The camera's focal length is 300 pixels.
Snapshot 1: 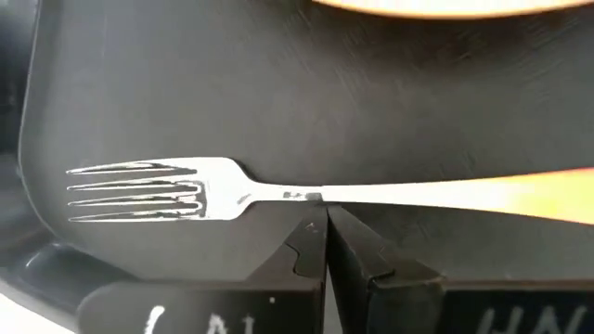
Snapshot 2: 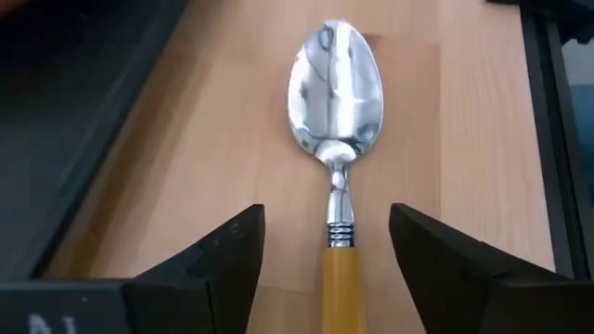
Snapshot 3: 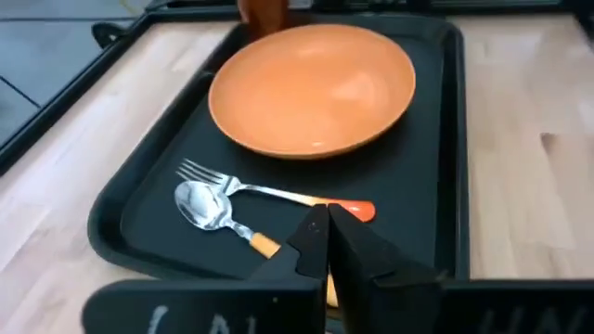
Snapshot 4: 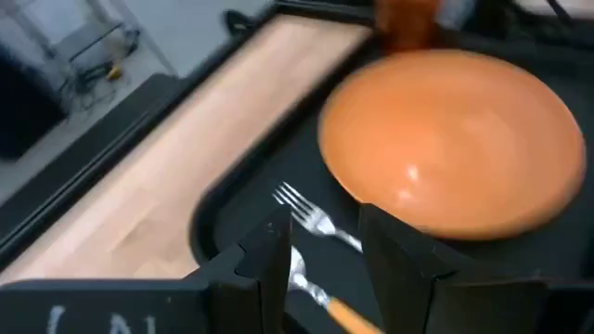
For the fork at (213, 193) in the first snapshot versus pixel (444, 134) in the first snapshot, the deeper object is the fork at (213, 193) in the first snapshot.
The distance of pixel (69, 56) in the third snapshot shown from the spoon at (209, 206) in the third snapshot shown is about 318.4 centimetres.
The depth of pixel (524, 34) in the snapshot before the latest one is 43.3 centimetres.
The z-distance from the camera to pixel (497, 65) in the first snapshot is 9.9 centimetres.
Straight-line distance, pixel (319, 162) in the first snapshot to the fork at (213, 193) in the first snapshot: 4.6 centimetres.
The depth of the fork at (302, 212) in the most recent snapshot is 33.3 centimetres.
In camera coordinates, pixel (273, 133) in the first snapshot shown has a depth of 11.9 centimetres.
